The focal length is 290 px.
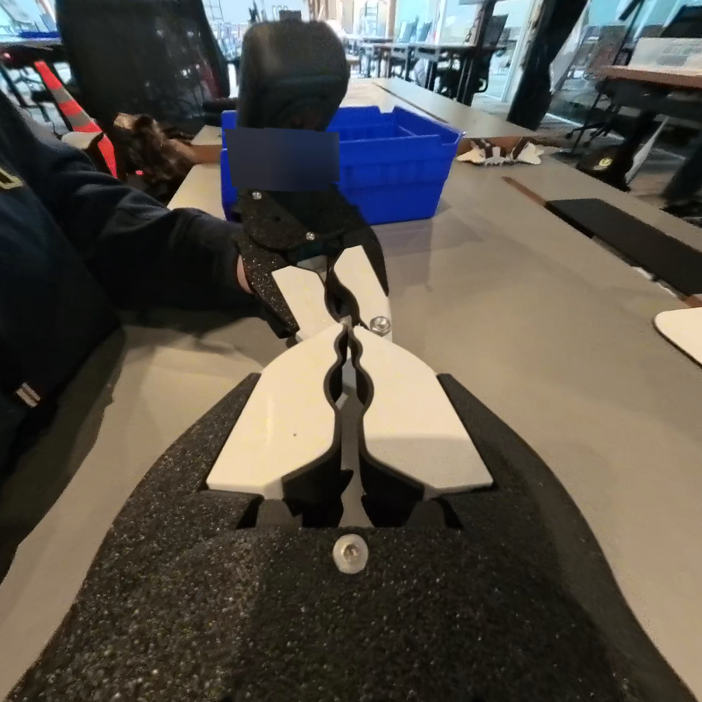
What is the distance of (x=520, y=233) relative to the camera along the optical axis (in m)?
0.407

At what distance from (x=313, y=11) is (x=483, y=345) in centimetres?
670.8

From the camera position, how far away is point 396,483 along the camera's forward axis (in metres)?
0.066

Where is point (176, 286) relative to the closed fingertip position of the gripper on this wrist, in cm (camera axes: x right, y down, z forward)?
(-15.9, -4.9, 12.6)

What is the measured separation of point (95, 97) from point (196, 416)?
148.0cm

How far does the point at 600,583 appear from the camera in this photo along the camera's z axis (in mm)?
48

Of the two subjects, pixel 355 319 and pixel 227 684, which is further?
pixel 355 319

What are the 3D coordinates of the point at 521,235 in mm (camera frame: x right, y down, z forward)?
(232, -157, 402)

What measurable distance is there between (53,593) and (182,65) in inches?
63.23

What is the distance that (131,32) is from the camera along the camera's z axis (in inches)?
39.90

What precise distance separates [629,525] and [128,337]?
14.98 inches

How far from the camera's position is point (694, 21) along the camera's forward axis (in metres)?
2.687

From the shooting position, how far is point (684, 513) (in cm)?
16.9

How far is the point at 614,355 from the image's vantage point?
252 mm

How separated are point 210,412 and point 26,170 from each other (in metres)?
0.303

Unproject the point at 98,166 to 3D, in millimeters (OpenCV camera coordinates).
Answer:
(-814, -596, 951)

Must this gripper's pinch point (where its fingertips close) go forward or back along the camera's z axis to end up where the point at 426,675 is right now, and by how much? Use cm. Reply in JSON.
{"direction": "back", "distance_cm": 10.6}

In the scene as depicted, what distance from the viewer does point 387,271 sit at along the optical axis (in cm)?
33.8

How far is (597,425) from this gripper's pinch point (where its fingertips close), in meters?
0.195

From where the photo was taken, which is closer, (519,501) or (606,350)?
(519,501)

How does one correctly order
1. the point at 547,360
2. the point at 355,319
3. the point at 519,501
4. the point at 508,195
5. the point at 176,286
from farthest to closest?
1. the point at 508,195
2. the point at 176,286
3. the point at 547,360
4. the point at 355,319
5. the point at 519,501

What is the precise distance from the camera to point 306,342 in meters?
0.110

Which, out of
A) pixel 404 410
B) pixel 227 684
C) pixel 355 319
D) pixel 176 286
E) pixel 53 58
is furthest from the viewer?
pixel 53 58

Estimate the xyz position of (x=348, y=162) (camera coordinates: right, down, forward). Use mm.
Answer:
(-2, -217, 339)

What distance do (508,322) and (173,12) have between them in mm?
1617

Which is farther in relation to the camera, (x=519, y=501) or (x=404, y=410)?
(x=404, y=410)

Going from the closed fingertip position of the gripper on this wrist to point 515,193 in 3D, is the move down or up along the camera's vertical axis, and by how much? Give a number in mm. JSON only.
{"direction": "up", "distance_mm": 261}
